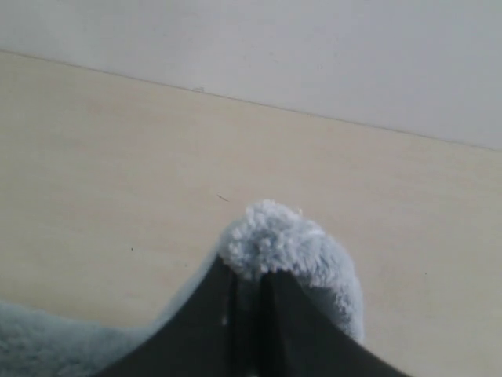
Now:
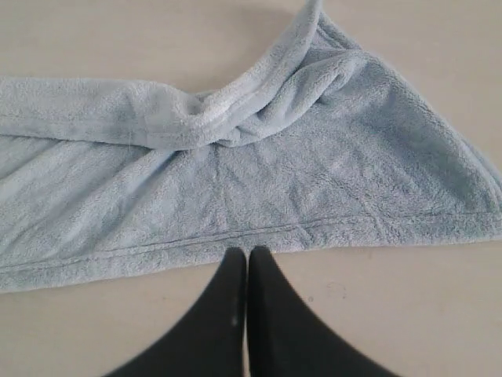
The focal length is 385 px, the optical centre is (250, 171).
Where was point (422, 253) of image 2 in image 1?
hidden
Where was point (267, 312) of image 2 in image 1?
on the gripper
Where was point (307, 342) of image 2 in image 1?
on the gripper
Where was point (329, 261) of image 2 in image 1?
hidden
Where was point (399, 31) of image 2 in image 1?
[268, 144]
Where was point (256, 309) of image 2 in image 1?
on the gripper
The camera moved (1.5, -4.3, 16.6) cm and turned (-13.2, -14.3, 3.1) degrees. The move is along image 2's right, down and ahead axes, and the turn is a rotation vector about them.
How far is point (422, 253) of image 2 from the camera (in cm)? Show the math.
Same point in image 1: hidden, so can't triangulate
Depth ≈ 31.4 cm
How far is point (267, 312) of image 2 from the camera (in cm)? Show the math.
Same point in image 1: it moves with the camera, so can't triangulate
Depth ≈ 8.1 cm
